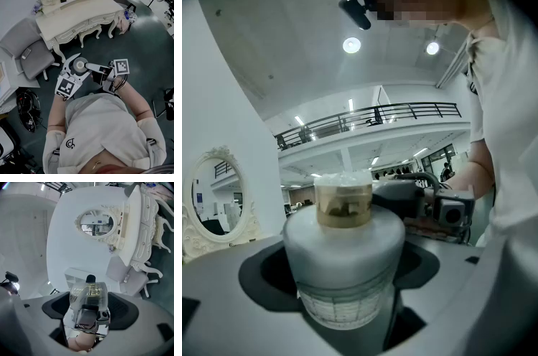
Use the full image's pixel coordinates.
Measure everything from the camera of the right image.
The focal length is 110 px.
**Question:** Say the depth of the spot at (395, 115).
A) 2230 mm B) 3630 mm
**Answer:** B

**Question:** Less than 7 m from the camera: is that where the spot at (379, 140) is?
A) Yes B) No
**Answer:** A

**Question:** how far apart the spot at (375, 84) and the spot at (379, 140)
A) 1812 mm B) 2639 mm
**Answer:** B

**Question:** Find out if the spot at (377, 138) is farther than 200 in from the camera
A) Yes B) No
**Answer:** B

